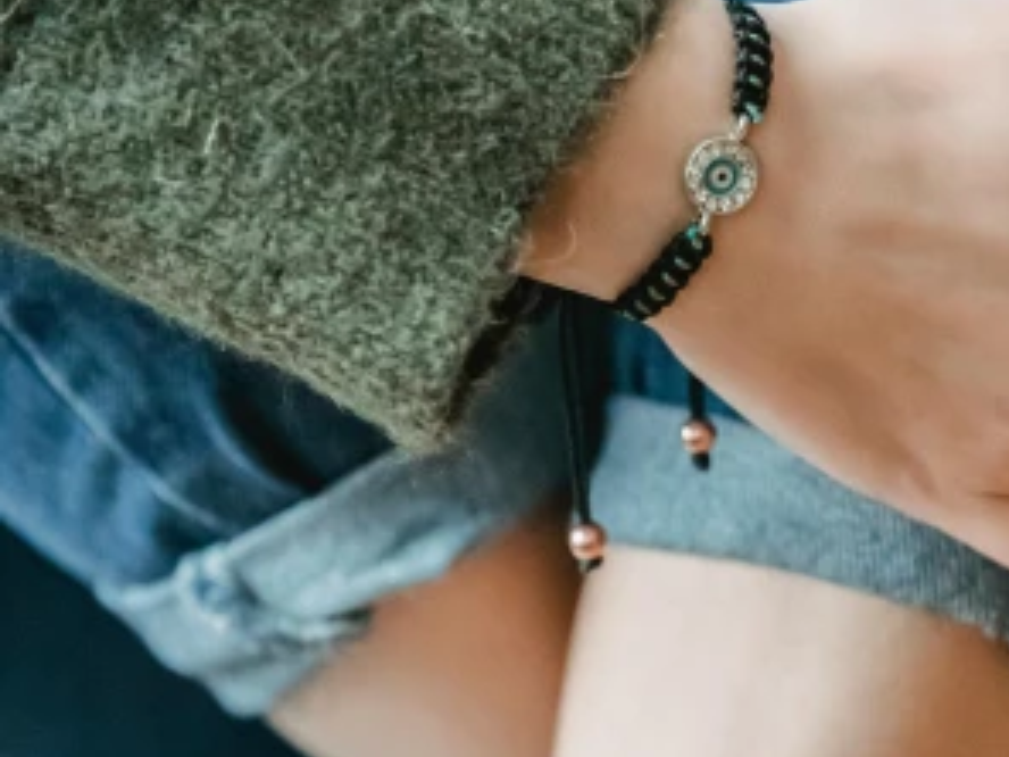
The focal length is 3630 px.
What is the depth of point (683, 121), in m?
0.648
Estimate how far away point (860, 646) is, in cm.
67.7
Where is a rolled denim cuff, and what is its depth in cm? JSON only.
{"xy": [853, 547], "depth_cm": 67.9}
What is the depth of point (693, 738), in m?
0.684
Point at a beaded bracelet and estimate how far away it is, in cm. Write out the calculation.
Location: (676, 264)
Endpoints: (574, 557), (765, 25)
Span in the image = √((765 − 574)² + (557 − 25)²) = 565 px
Real span ≈ 10.2 cm
Distance from the camera = focal length × real span ÷ span in the image = 3630 × 10.2 ÷ 565 = 65.5 cm
